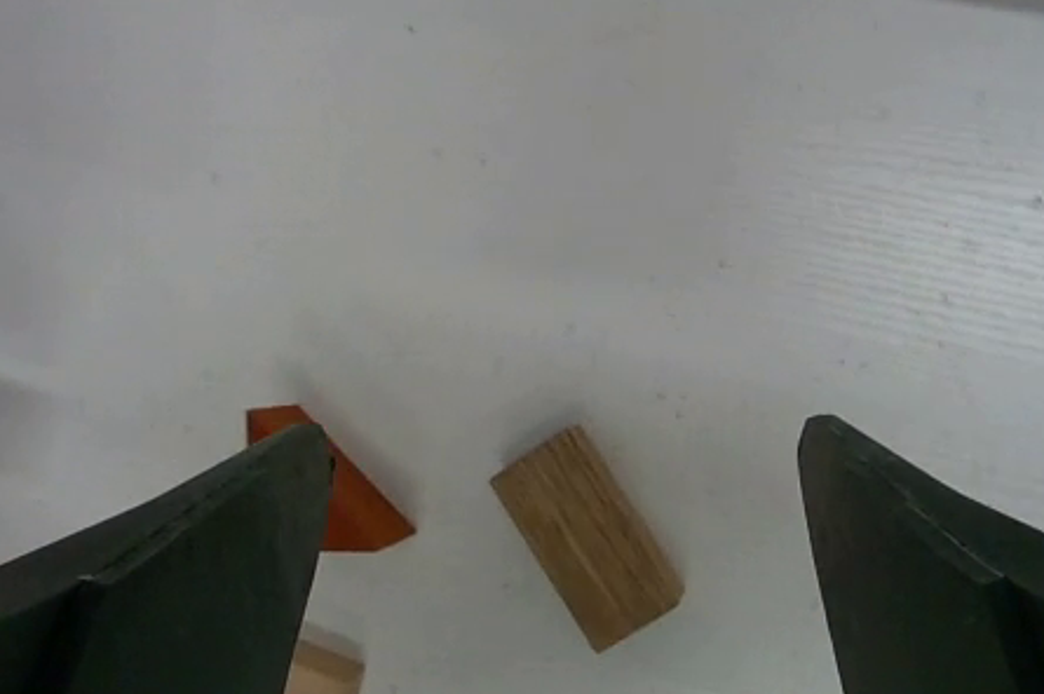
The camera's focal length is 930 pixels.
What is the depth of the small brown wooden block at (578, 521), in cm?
26.4
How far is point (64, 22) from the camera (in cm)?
32.8
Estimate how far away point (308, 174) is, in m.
0.304
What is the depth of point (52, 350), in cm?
32.5
